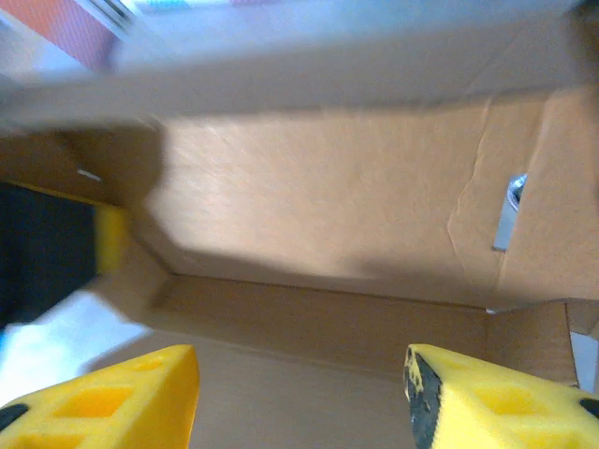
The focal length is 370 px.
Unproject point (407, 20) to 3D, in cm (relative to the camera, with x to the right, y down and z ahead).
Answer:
(13.3, -24.4, 43.2)

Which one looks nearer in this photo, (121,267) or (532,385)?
(532,385)

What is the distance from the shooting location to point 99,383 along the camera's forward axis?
72 mm

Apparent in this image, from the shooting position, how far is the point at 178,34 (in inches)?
23.06

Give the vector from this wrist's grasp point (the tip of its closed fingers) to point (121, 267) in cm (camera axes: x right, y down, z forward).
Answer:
(-10.4, -1.1, 12.4)

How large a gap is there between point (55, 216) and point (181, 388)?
0.321 feet

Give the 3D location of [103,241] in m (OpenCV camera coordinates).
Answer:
(-0.088, 0.007, 0.168)

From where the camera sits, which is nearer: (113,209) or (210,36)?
(113,209)

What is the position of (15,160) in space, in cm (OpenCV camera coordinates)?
(-11.7, -2.7, 15.2)

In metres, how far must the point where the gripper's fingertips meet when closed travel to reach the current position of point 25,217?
0.11

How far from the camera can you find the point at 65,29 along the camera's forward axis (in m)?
0.61

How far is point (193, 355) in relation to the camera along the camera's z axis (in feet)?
0.30

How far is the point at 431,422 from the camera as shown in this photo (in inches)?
3.07

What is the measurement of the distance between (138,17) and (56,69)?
0.17 m

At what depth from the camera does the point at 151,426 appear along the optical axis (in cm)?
6.8

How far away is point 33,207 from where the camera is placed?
0.13 metres

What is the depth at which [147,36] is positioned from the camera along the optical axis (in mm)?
616

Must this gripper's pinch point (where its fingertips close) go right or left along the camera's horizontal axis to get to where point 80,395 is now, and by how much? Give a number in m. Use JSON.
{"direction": "left", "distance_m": 0.043}

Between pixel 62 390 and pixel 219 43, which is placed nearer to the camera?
pixel 62 390

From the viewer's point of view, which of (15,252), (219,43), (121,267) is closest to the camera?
(15,252)

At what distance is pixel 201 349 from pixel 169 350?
14.0 centimetres

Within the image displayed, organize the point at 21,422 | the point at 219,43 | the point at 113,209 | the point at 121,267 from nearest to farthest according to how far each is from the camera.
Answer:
the point at 21,422 → the point at 113,209 → the point at 121,267 → the point at 219,43

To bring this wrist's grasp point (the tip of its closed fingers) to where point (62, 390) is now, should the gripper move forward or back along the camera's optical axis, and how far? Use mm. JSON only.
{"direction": "back", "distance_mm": 23}

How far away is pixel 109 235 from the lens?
0.17 metres

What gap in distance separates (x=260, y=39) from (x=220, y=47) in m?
0.07

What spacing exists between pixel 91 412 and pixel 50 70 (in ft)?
2.32
